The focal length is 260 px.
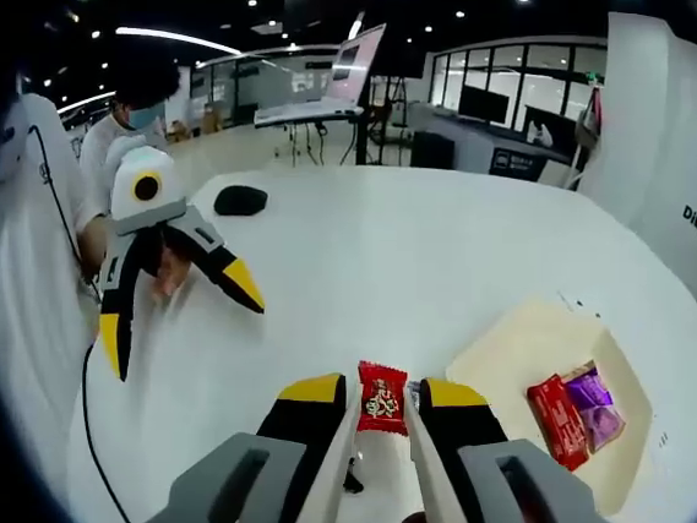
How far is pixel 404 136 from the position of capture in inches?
140.95

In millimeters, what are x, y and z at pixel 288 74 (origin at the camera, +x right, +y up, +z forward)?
(-1306, 3680, 4059)

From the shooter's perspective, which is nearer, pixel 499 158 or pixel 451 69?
pixel 499 158

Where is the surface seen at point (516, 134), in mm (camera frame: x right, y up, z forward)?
(1632, 1290, 1954)

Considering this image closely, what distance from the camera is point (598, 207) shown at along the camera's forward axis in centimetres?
55.7

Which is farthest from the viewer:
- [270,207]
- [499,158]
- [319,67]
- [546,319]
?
[319,67]

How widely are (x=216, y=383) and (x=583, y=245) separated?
0.598 m

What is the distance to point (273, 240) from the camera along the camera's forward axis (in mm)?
327

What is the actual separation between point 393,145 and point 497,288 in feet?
12.304

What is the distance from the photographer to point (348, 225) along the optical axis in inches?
14.19

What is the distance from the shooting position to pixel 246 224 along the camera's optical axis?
361 millimetres

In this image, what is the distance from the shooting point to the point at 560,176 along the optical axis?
164.5cm

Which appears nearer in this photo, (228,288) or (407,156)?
(228,288)

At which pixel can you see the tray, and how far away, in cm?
(511, 359), 17.8 cm

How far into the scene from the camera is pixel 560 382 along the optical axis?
13.7 cm

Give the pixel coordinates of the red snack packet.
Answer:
[381, 398]

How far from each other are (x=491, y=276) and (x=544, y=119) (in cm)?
338.3

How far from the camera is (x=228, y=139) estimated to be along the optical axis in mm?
4040

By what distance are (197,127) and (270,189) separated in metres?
5.694
